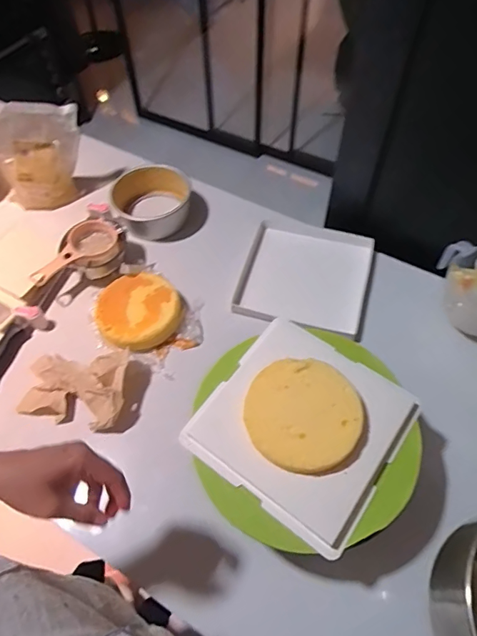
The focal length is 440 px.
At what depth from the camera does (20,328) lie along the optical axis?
77.0 cm

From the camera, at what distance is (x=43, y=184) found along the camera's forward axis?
0.925m

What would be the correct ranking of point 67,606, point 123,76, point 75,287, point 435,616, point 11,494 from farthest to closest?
point 123,76 → point 75,287 → point 435,616 → point 11,494 → point 67,606

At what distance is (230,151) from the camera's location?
2.539 m

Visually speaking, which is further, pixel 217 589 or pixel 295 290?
pixel 295 290

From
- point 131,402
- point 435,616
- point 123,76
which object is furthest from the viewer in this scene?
point 123,76

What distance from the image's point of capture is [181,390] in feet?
2.361

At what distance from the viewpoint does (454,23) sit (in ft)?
1.954

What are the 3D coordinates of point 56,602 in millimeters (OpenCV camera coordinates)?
(-117, 183, 282)

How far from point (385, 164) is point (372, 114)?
0.095 metres

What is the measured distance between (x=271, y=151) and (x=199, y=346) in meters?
1.802

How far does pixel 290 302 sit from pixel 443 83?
1.489 ft

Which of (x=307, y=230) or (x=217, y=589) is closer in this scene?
(x=217, y=589)

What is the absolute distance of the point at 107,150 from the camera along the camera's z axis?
1097 mm

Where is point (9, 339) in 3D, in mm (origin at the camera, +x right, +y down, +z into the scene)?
(-402, 38, 771)

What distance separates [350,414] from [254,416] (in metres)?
0.119

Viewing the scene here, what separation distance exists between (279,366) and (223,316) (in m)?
0.231

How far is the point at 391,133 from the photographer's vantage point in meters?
0.730

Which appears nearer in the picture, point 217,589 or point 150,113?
point 217,589

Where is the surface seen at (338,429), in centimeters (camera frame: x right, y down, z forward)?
(12.2, 13.6, 53.5)

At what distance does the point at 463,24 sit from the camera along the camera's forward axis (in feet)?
1.969

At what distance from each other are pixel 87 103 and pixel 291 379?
2292 mm

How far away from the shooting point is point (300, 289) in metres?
0.902
